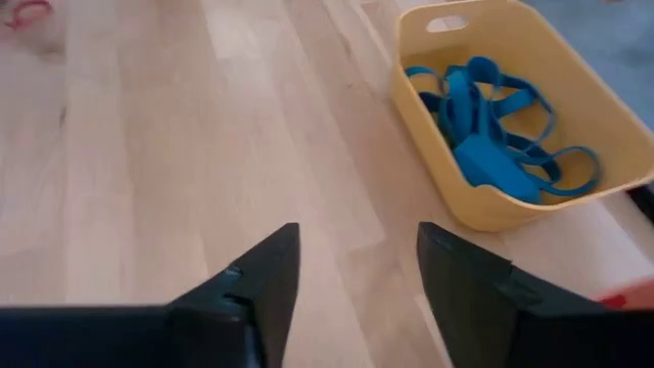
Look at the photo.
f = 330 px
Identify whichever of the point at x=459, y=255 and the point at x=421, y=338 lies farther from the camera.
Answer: the point at x=421, y=338
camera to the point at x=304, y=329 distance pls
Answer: about 23.1 cm
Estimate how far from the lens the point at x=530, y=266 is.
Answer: about 27.0 cm
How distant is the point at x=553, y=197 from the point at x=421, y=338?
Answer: about 16.5 cm
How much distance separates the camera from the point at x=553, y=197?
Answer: about 28.0 cm
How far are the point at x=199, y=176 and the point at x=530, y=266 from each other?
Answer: about 28.5 cm
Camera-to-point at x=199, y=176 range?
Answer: about 28.1 cm
